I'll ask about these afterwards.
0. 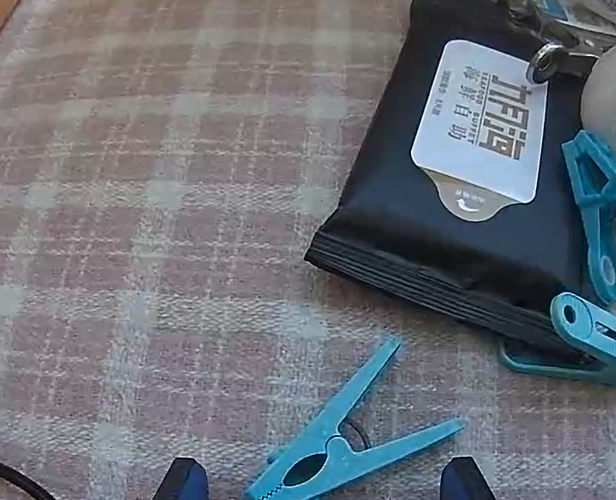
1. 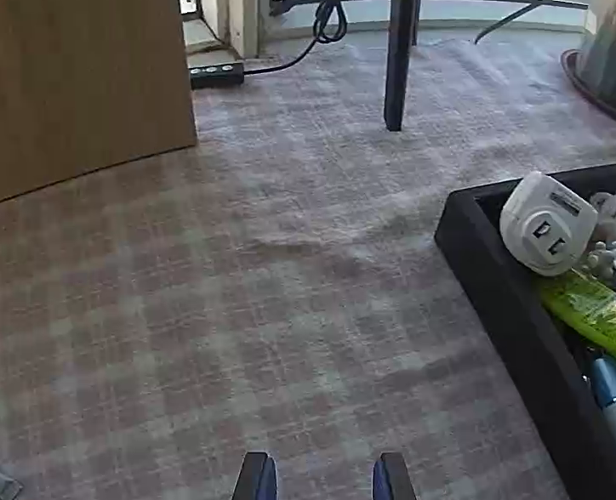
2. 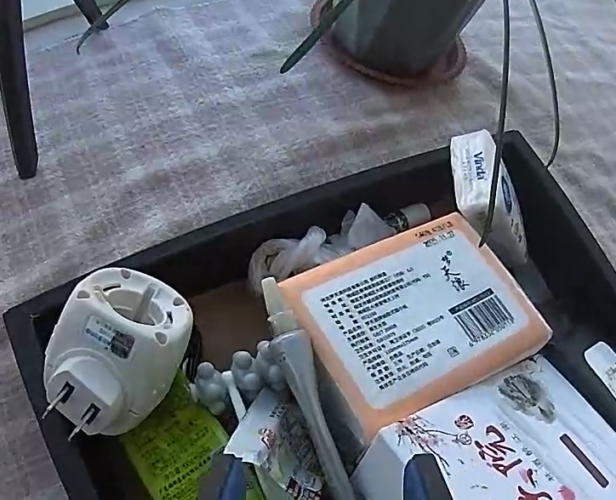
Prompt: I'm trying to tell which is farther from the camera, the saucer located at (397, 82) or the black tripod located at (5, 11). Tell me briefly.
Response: The more distant is the saucer.

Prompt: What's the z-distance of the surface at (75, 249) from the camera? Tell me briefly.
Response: Roughly 0.277 metres.

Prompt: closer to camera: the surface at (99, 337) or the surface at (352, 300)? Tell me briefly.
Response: The surface at (99, 337) is closest.

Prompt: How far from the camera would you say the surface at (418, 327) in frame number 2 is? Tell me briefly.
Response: That's 0.221 metres.

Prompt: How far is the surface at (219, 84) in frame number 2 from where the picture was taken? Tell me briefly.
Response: Roughly 0.356 metres.

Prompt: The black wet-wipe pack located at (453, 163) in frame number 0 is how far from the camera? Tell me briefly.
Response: Close to 0.160 metres.

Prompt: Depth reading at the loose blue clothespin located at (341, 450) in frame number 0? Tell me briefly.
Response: 0.127 metres, roughly.

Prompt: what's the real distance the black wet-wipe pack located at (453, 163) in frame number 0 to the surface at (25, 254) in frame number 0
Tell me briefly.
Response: approx 0.146 metres

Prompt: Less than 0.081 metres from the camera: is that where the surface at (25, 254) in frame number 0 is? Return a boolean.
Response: false

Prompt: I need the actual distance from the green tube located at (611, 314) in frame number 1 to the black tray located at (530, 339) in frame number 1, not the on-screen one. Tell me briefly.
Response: 0.053 metres

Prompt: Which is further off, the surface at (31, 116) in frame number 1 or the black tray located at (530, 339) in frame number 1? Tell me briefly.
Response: The surface at (31, 116) in frame number 1 is more distant.

